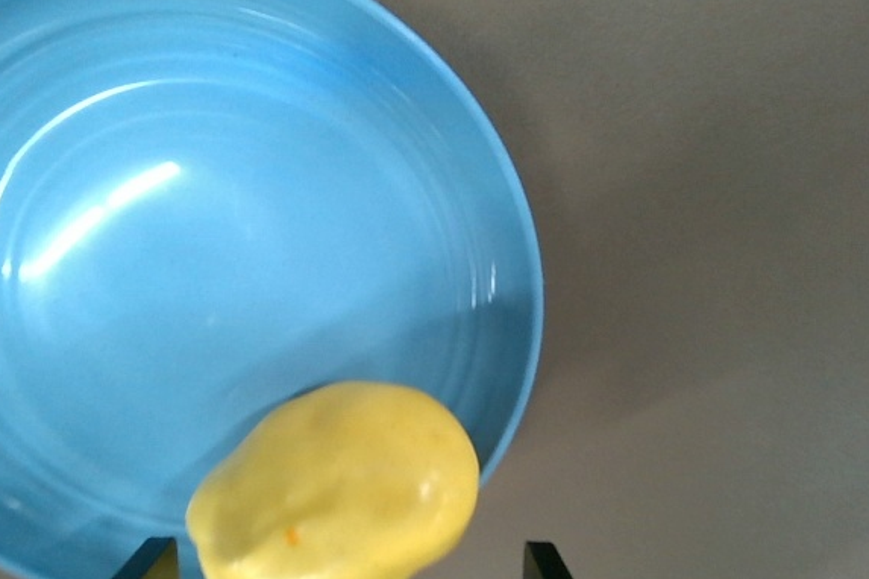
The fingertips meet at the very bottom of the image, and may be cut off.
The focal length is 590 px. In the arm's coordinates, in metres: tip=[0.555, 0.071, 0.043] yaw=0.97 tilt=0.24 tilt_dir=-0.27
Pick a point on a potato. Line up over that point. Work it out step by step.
Potato: pixel (340, 503)
Spot straight below the gripper: (356, 553)
Gap right in the image ~ -0.004 m
Gap up in the image ~ 0.015 m
Image right, in the arm's axes = (cos(yaw), sin(yaw)) = (cos(0.97), sin(0.97)) = (0.565, 0.825)
Image up, in the arm's axes = (-sin(yaw), cos(yaw)) = (-0.825, 0.565)
Move = gap right * image right + gap up * image up = -0.004 * (0.565, 0.825) + 0.015 * (-0.825, 0.565) = (-0.015, 0.005) m
Target = tip + move = (0.555, 0.071) + (-0.015, 0.005) = (0.540, 0.076) m
Length of the move = sqrt((-0.015)**2 + 0.005**2) = 0.016 m
Already lined up (within 0.02 m)? 0.016 < 0.02, so yes
